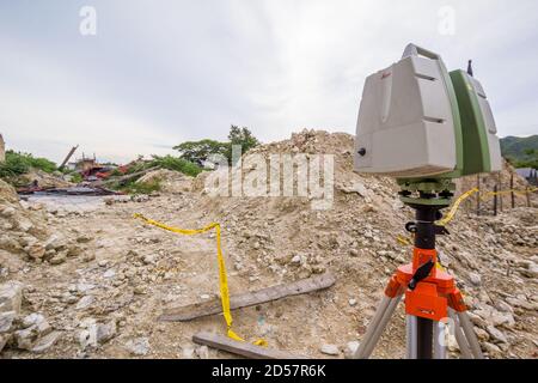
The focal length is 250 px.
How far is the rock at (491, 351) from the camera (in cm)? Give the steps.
Opposite edges: (481, 347), (502, 353)
Actual size ≈ 17.1 cm
Apparent size = √((502 - 481)² + (353 - 347)²) = 22 px
Depth = focal length · actual size / apparent size = 250 · 17.1 / 22 = 194.3 cm
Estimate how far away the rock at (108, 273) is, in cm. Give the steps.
Opposite edges: (102, 275), (116, 272)
Actual size ≈ 16.3 cm
Apparent size = √((116 - 102)² + (275 - 272)²) = 14 px
Depth = focal length · actual size / apparent size = 250 · 16.3 / 14 = 291.1 cm
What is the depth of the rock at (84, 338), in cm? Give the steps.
Opposite edges: (85, 329), (85, 348)
Actual size ≈ 14.8 cm
Apparent size = 348 - 329 = 19 px
Depth = focal length · actual size / apparent size = 250 · 14.8 / 19 = 194.7 cm
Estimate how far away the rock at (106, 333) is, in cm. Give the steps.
Opposite edges: (114, 319), (96, 344)
Actual size ≈ 24.2 cm
Apparent size = √((114 - 96)² + (344 - 319)²) = 31 px
Depth = focal length · actual size / apparent size = 250 · 24.2 / 31 = 195.2 cm
